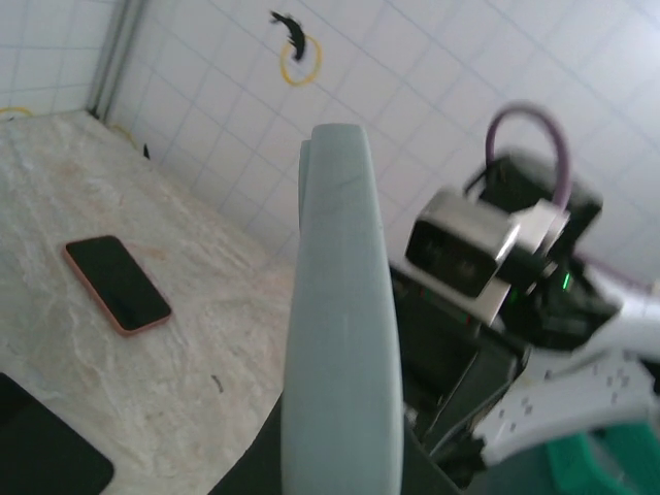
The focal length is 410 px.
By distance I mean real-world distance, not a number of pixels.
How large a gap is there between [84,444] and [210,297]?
0.255 metres

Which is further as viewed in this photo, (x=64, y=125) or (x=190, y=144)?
(x=190, y=144)

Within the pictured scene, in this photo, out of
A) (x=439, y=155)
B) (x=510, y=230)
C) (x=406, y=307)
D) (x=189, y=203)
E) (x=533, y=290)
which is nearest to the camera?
(x=510, y=230)

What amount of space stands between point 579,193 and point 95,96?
0.818 metres

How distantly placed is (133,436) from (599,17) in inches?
30.19

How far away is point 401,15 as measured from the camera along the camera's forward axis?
599 millimetres

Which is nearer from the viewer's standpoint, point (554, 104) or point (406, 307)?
point (406, 307)

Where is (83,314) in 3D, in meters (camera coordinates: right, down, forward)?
(-0.283, 0.074, 0.461)

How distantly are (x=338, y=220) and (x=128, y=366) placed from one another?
1.509 feet

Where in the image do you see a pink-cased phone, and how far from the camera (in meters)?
(117, 284), 0.500 meters

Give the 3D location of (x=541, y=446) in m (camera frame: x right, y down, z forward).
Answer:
(0.426, 0.392, 0.799)

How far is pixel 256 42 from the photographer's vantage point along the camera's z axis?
26.31 inches

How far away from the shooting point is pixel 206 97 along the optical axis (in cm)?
72.9

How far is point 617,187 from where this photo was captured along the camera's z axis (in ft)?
2.042

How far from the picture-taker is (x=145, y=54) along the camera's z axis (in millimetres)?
723

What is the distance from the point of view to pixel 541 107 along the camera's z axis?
0.603m

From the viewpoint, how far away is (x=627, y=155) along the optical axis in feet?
1.972

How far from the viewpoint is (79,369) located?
1.368 feet
